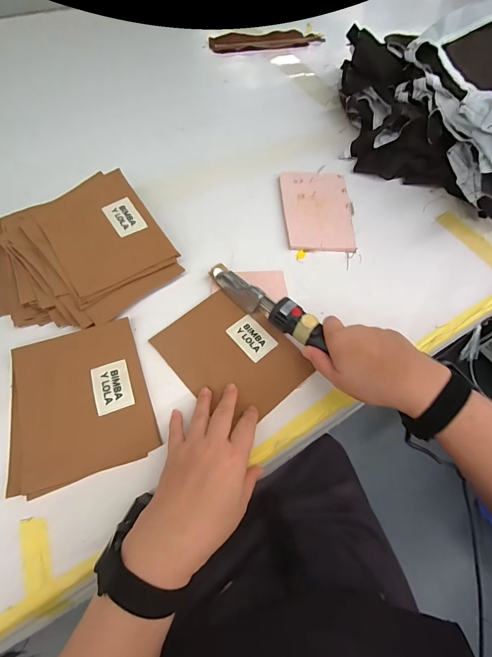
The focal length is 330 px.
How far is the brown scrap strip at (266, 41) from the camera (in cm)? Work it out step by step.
Edges: (208, 44), (322, 36)
Real size ~ 30.0 cm
Apparent size = sqrt((322 - 208)**2 + (44 - 36)**2) = 114 px
Depth = focal length * real size / apparent size = 330 * 30.0 / 114 = 86.8 cm
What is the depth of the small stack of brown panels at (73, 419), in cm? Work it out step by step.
Edges: (6, 482), (161, 438)
Real size ~ 18.3 cm
Apparent size = sqrt((161 - 6)**2 + (482 - 438)**2) = 161 px
Depth = focal length * real size / apparent size = 330 * 18.3 / 161 = 37.5 cm
